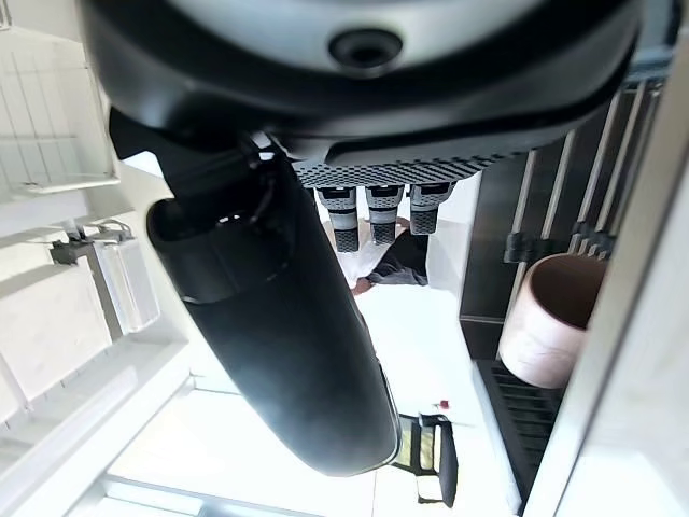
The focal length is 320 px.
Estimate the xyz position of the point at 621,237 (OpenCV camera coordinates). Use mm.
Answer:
(155, -19, 179)

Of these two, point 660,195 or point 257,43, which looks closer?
point 257,43

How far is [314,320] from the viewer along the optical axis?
66 millimetres

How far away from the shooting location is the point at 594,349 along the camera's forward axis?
0.193 meters

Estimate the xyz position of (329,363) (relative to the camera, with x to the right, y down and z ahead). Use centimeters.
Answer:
(-0.3, 2.0, 7.0)

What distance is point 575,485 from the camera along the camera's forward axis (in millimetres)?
198

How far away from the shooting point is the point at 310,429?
3.07 inches

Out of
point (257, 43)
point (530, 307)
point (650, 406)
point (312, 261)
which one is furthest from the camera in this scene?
point (530, 307)

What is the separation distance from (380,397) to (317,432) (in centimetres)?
1.8

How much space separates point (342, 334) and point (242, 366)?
2.2 centimetres

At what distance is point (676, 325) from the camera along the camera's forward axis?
13.9 centimetres

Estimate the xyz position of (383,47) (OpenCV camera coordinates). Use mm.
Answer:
(5, -29, 42)

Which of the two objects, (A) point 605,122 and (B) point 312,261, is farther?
(A) point 605,122

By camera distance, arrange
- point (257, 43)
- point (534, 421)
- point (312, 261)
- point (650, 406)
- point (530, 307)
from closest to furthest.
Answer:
point (257, 43) → point (312, 261) → point (650, 406) → point (530, 307) → point (534, 421)

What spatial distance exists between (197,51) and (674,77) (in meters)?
0.215

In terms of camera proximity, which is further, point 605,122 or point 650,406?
point 605,122

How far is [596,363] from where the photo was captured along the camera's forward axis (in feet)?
0.628

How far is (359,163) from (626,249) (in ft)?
0.618

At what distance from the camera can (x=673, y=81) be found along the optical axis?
148mm

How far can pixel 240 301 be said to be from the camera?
61mm

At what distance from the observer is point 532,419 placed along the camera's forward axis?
34.8 centimetres

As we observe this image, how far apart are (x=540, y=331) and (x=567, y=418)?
0.080 metres
